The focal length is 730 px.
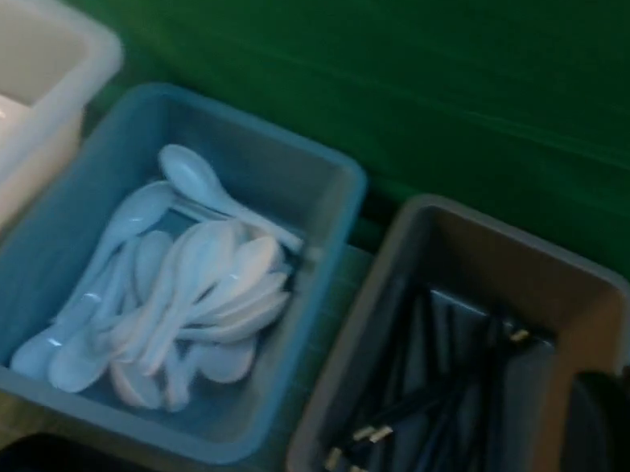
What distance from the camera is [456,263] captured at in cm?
66.8

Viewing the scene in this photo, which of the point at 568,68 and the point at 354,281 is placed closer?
the point at 568,68

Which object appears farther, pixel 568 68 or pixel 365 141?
pixel 365 141

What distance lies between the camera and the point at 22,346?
569mm

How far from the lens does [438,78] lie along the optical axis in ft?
1.76

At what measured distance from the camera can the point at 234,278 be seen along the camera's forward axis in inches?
24.45

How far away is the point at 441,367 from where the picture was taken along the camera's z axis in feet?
2.12

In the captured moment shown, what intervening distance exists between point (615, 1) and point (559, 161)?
152 mm

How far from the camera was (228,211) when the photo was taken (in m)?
0.68

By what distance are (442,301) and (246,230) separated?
19.7cm

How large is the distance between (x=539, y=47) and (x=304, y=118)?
8.39 inches

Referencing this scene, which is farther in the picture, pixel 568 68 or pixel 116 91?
pixel 116 91

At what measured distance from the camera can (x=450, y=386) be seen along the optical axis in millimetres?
627

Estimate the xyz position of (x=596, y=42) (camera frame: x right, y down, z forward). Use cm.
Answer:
(18.2, -12.5, 46.3)

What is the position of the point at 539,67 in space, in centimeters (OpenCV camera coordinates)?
(15.5, -11.6, 49.7)

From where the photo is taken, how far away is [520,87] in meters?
0.52

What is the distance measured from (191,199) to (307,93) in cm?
15.9

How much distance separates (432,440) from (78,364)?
289 mm

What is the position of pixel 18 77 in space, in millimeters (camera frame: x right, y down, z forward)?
(-260, -140, 662)

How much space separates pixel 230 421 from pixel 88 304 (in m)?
0.16

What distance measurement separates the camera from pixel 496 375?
0.64 metres
